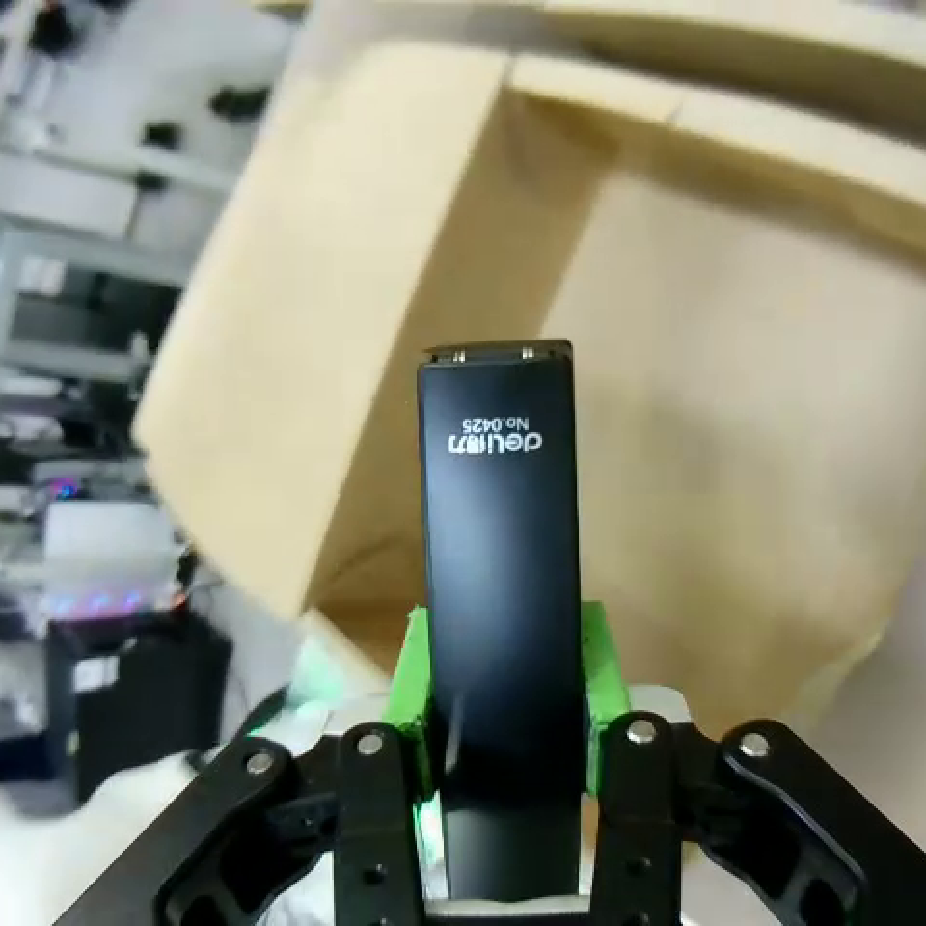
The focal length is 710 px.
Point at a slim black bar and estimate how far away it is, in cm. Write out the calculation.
Location: (494, 400)
Opposite edges: (431, 624), (580, 618)
Apparent size = sqrt((580 - 431)**2 + (624 - 618)**2) = 149 px
Actual size ~ 2.8 cm
Depth = focal length * actual size / apparent size = 710 * 2.8 / 149 = 13.3 cm
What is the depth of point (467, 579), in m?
0.13
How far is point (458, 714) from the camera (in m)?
0.13
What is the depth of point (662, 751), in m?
0.11
